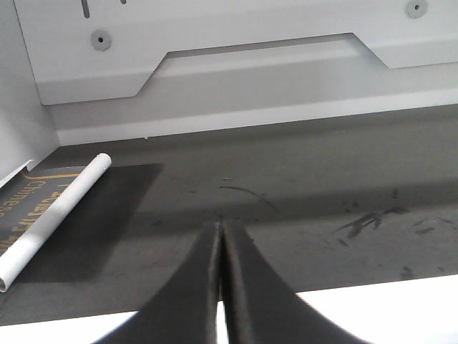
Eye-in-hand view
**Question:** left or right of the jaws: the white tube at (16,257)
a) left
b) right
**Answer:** a

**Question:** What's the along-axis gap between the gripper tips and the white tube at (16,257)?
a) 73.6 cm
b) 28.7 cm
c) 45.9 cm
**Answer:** b

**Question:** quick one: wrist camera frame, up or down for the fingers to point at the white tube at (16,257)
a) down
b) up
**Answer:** a

